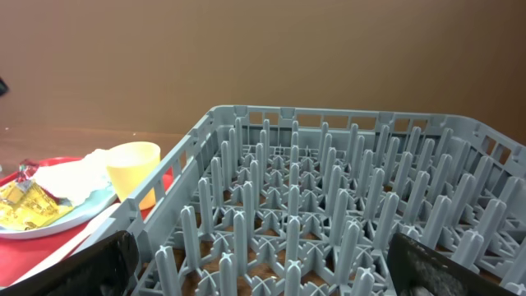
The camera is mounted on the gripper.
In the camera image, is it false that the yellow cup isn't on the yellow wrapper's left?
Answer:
no
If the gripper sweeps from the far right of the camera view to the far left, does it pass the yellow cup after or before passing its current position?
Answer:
after
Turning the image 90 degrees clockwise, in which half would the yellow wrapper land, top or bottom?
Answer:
top
